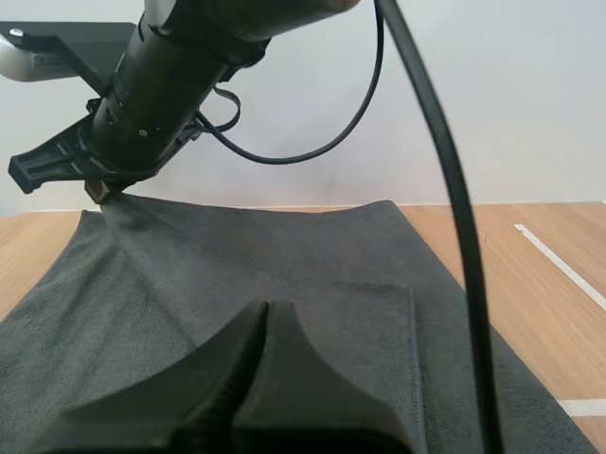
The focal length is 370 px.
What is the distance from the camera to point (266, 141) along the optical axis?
45.1cm

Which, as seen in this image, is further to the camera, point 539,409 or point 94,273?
point 94,273

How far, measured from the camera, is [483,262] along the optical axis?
0.388 metres

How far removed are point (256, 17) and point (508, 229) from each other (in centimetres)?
39.5

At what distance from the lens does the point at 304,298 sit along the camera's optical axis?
0.329 m

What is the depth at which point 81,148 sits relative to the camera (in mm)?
275

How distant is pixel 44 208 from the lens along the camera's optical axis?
47.8 cm

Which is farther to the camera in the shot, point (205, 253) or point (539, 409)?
point (205, 253)

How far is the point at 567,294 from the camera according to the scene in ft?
1.136

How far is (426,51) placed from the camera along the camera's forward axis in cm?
40.7

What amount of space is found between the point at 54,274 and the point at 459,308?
0.387 m

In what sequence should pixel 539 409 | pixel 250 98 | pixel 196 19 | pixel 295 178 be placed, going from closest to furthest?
pixel 196 19 → pixel 539 409 → pixel 250 98 → pixel 295 178

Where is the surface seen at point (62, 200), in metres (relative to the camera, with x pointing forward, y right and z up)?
(0.474, -0.320, 0.032)

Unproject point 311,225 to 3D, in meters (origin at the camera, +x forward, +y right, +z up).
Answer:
(0.443, 0.003, -0.001)

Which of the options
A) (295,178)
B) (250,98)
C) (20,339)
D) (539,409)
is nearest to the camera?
(539,409)

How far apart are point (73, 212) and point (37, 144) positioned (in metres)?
0.092

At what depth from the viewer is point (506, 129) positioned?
0.457m

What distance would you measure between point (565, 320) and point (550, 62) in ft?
0.962

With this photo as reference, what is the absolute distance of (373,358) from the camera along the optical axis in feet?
0.886

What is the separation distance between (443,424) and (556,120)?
1.337 ft

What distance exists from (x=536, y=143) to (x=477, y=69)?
0.436 ft

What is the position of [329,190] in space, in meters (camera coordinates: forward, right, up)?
(0.489, 0.026, 0.045)

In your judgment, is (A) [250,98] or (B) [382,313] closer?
(B) [382,313]
